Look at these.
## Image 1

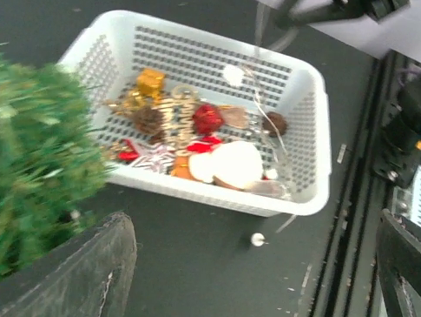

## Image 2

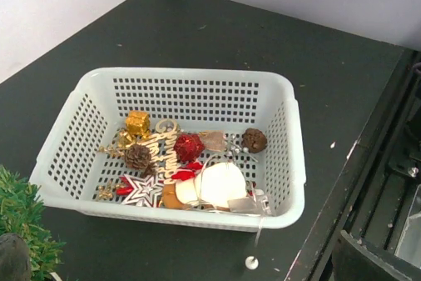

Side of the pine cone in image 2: left.
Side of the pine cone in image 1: left.
